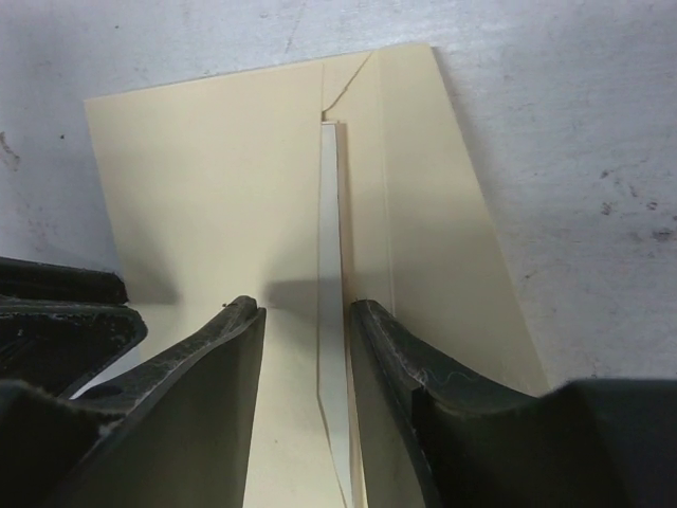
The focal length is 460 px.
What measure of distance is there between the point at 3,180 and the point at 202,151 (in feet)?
0.35

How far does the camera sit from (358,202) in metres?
0.14

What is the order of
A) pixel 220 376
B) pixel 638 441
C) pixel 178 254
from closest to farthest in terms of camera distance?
pixel 638 441 < pixel 220 376 < pixel 178 254

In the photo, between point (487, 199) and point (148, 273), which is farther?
point (148, 273)

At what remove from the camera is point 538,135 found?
0.399 feet

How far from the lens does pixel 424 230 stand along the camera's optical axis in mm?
136

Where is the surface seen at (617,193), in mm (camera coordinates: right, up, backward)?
(71, 15, -120)

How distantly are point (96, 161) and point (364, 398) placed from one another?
0.13 m

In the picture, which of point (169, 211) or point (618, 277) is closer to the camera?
point (618, 277)

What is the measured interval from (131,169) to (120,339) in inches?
2.45

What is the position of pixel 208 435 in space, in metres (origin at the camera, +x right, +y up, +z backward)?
(-0.023, -0.032, -0.079)

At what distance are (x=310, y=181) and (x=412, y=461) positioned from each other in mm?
94

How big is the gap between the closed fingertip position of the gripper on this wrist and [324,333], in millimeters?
14

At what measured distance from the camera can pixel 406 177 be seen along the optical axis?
13.3 centimetres

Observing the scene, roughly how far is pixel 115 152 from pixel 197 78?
46mm

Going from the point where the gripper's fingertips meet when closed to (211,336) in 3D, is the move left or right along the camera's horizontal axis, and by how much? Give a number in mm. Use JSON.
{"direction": "left", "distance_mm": 18}

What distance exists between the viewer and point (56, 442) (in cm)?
3.7

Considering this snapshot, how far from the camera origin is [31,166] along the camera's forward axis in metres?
0.18

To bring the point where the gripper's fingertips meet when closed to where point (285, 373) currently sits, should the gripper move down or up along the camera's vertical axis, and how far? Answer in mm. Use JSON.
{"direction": "down", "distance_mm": 26}

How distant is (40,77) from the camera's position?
0.17 metres

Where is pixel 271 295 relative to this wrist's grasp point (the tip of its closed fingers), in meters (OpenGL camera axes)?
(-0.012, 0.003, -0.011)

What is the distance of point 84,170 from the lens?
0.575 feet

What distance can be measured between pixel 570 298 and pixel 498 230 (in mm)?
28

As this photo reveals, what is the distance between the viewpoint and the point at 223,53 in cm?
14.3

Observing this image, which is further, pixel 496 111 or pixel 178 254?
pixel 178 254

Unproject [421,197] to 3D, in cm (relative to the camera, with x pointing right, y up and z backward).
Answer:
(2.4, 1.6, -13.4)

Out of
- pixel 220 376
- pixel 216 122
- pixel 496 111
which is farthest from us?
pixel 216 122
